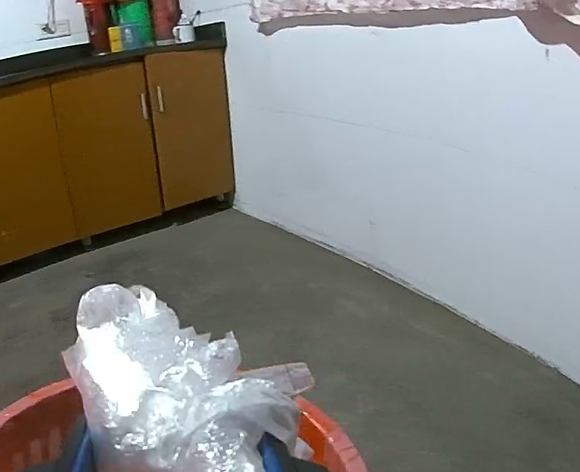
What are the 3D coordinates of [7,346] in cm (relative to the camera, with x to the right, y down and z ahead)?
(-82.9, 31.3, 113.4)

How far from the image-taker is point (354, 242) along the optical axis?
1606mm

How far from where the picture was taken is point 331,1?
1.327m

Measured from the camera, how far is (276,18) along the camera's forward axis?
1.554m

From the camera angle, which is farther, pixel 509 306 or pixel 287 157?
pixel 287 157

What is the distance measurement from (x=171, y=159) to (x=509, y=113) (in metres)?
1.313

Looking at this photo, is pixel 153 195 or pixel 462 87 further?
pixel 153 195

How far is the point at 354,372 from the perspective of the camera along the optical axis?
1.087 metres

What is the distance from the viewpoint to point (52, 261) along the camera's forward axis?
1.643 metres

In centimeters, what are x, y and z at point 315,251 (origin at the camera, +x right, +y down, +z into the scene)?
(9.5, 5.7, 172.1)

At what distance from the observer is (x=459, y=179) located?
47.71 inches

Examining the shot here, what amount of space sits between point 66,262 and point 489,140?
1.534 metres

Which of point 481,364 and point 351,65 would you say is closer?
point 481,364

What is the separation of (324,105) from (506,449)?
45.96 inches

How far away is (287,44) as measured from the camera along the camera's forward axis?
1.560 meters

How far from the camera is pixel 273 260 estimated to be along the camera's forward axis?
163.9 cm

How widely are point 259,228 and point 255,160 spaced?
0.286m
